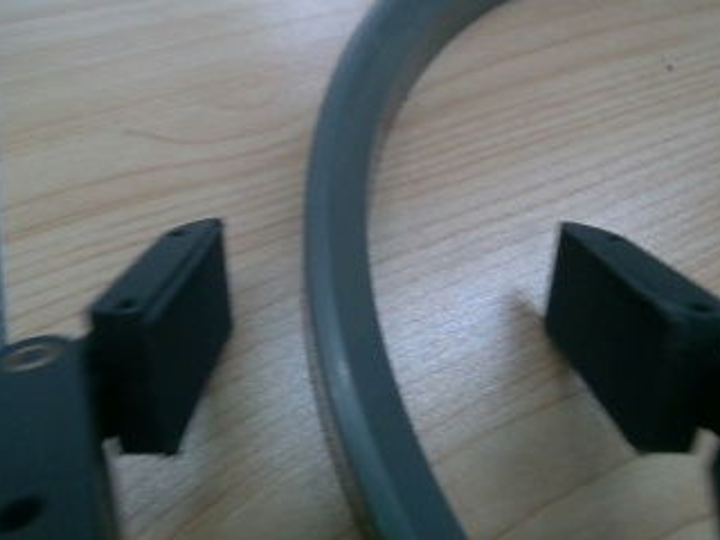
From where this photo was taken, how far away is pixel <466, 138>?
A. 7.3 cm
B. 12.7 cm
B.

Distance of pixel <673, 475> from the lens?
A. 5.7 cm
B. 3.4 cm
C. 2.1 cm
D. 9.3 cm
D.

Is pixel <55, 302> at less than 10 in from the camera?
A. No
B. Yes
B.

